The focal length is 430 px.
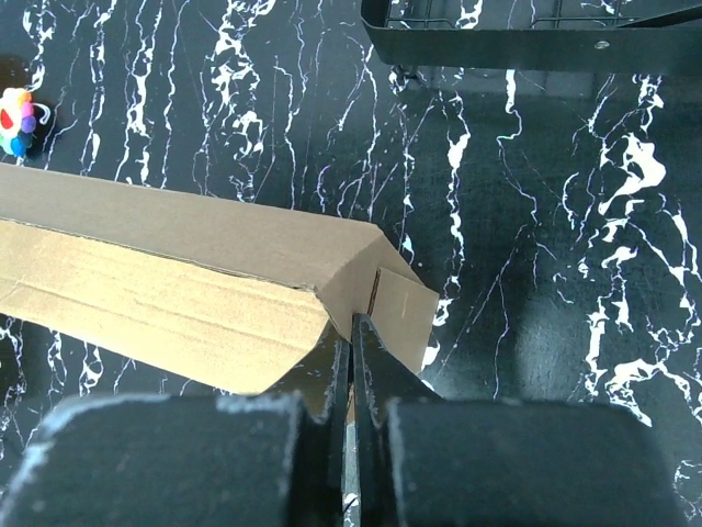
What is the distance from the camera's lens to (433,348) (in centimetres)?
32.3

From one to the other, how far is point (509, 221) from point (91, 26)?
1.576 feet

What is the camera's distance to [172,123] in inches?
16.35

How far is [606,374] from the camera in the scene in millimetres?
288

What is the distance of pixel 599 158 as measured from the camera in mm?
299

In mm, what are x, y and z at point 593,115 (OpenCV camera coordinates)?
(170, -108, 303)

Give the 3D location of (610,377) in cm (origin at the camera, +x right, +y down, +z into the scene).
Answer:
(17.2, 7.3, 28.7)

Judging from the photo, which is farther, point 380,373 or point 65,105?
point 65,105

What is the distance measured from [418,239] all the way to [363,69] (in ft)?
0.50

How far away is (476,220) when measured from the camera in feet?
1.05

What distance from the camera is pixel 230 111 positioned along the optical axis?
1.299 feet

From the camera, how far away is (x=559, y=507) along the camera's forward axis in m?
0.03

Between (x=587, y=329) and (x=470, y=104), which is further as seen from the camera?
(x=470, y=104)

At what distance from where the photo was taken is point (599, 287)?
0.29m

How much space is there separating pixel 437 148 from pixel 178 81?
0.875 feet

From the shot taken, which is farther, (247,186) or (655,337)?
(247,186)

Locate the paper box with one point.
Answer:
[165, 286]

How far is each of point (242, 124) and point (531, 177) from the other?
0.828 ft
